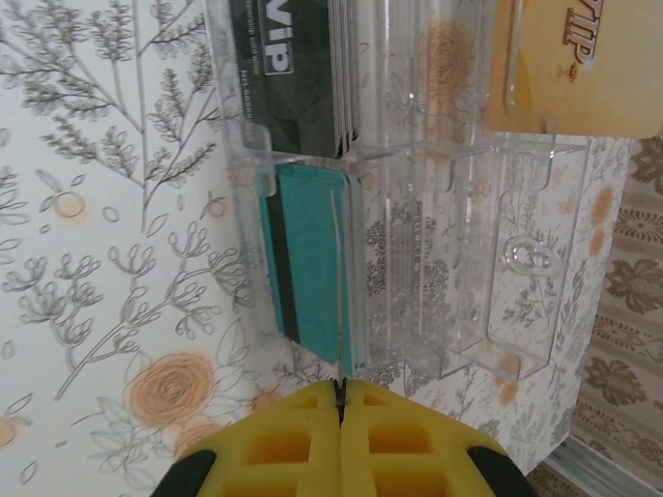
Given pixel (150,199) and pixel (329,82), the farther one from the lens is pixel (150,199).
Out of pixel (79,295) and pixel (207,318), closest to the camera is pixel (79,295).
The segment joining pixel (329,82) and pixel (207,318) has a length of 12.0 cm.
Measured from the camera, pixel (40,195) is 14.0 cm away.
